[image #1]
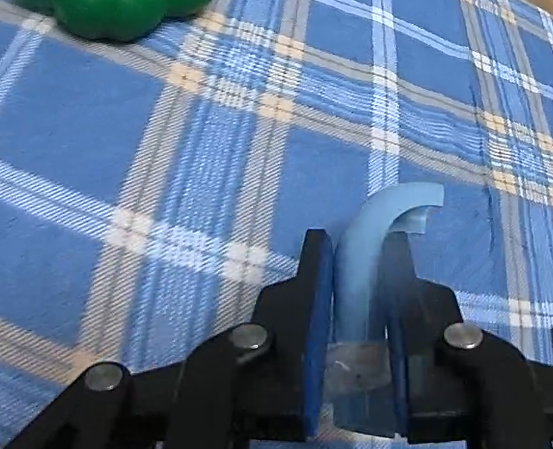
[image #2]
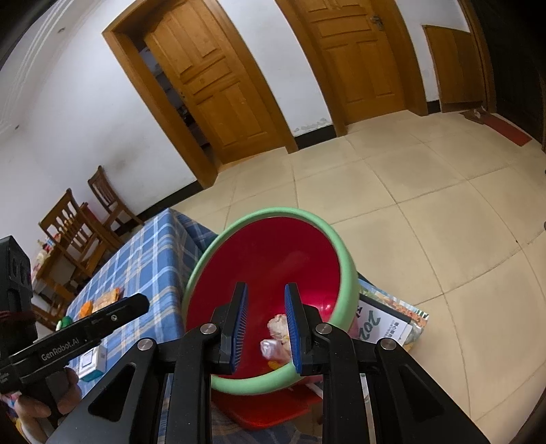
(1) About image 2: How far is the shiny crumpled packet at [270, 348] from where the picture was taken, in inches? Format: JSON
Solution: {"answer_in": 14.2}
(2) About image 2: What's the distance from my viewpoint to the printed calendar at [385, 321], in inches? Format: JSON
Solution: {"answer_in": 13.4}
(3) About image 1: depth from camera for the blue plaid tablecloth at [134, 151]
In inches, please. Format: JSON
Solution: {"answer_in": 6.3}
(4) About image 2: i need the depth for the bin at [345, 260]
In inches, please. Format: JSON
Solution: {"answer_in": 7.9}
